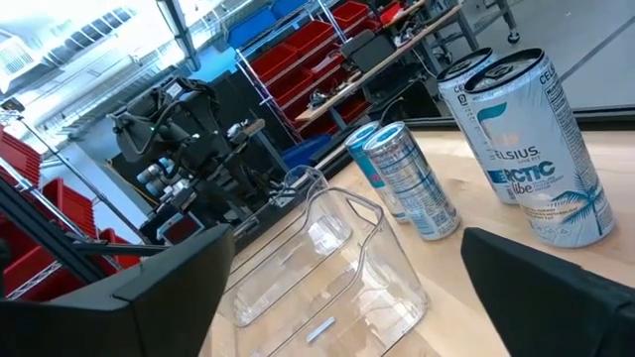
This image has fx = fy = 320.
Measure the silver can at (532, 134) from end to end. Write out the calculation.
True size: about 16.1 cm
Opposite edges: (501, 58), (578, 246)
Size in pixels = sqrt((578 - 501)^2 + (246 - 58)^2) = 203 px
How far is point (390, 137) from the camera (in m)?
0.333
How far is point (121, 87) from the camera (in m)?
4.277
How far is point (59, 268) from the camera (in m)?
1.338
